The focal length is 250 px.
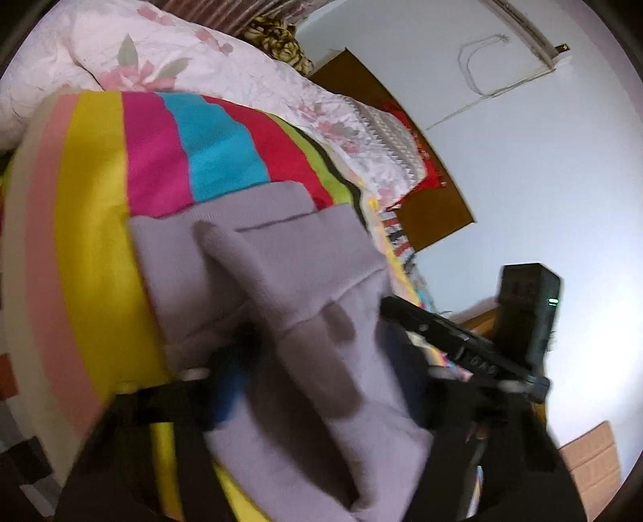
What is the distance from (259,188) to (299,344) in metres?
0.102

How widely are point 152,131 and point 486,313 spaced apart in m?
1.844

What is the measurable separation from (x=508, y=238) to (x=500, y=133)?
68.3cm

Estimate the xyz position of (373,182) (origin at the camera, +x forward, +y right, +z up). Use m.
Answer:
(0.934, 0.211, 0.323)

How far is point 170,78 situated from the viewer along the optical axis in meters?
0.232

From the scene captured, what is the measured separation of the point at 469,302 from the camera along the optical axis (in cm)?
146.6

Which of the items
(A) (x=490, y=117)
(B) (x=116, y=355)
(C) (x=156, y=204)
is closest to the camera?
(B) (x=116, y=355)

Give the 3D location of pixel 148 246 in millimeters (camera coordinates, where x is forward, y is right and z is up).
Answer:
(82, -69, 7)

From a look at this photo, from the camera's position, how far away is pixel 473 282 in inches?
56.23

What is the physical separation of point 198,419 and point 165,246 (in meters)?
0.068

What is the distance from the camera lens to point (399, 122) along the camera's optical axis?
45.30 inches

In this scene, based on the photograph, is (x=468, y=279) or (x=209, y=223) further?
(x=468, y=279)

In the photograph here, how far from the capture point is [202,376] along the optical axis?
0.231ft

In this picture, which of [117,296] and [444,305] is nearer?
[117,296]

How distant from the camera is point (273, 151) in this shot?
19.0 centimetres

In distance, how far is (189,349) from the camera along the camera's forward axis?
8.3 centimetres

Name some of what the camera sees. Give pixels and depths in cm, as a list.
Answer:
- brown headboard [434,209]: 139.9 cm
- rainbow-striped sheet [157,145]: 10.9 cm

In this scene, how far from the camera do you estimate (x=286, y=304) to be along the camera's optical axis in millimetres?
102
